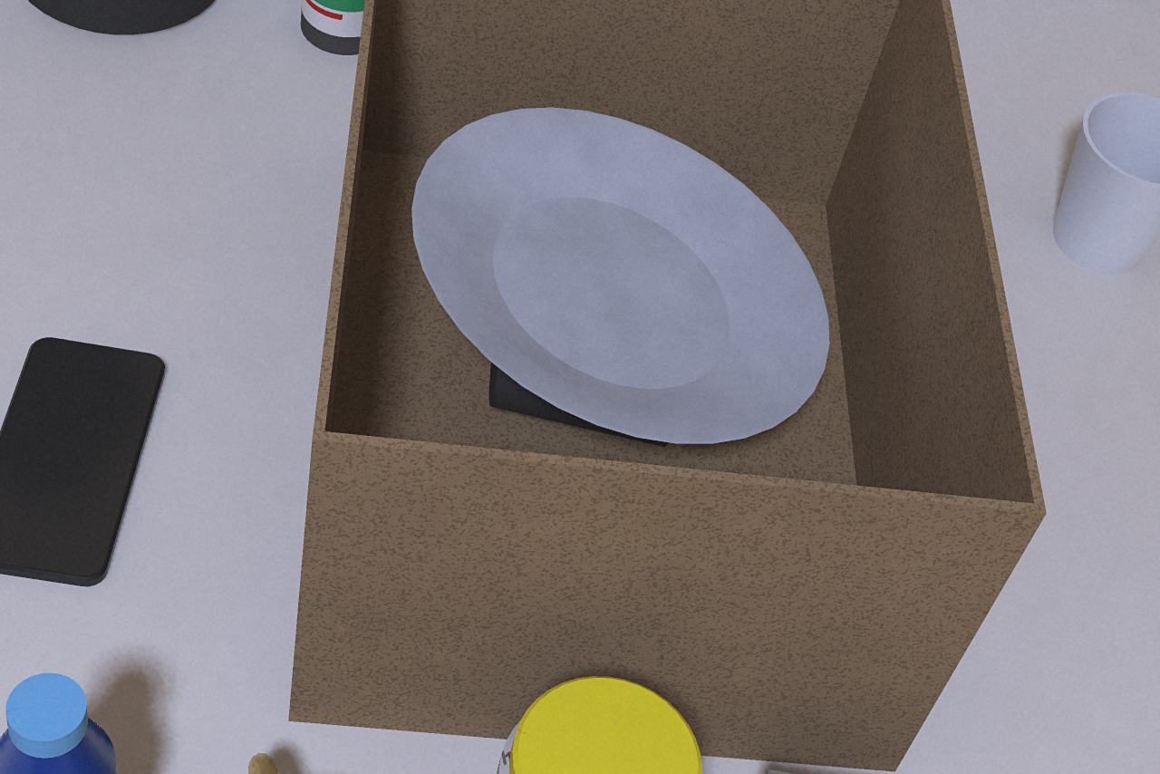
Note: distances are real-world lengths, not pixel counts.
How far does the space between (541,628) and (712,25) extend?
406 mm

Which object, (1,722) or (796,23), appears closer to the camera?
(1,722)

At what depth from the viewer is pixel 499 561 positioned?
81.4cm

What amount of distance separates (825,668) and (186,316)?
1.368 ft

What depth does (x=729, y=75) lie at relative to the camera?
1.123m

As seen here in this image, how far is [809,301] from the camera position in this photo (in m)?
1.024

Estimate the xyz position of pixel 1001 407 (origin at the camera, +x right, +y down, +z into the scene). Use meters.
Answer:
(0.185, 0.009, 0.840)

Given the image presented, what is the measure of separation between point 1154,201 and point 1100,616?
267 millimetres

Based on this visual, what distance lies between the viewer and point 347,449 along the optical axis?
75.5cm

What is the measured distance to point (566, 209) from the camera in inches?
40.38

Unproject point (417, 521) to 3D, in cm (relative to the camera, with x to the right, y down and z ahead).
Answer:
(-6.7, 5.6, 79.2)

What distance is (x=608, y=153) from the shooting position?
105.2 cm

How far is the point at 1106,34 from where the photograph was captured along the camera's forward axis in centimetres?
136.9

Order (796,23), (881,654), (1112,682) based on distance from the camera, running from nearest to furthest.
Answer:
(881,654) < (1112,682) < (796,23)

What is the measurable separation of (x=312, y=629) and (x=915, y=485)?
309mm

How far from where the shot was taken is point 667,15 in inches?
42.87

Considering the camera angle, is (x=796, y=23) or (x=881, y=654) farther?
(x=796, y=23)
